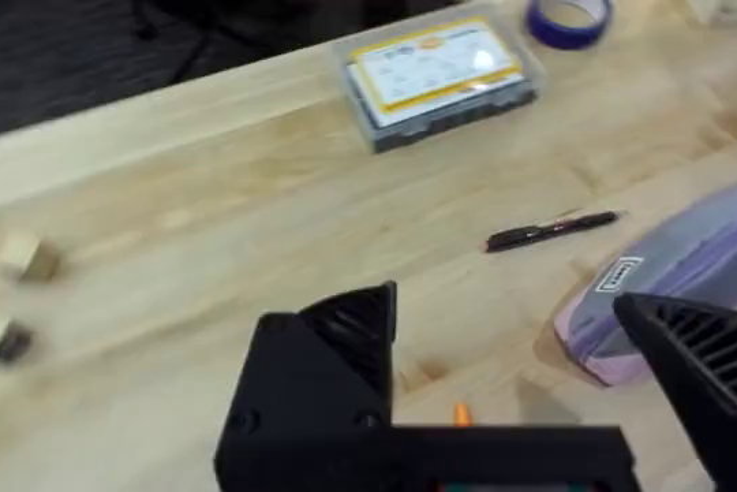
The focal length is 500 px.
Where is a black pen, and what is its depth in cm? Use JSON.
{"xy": [552, 228], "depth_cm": 45.2}
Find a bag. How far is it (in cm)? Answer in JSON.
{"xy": [702, 267], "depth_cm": 34.1}
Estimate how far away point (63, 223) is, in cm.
45.8
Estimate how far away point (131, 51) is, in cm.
166.6
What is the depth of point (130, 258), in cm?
44.4
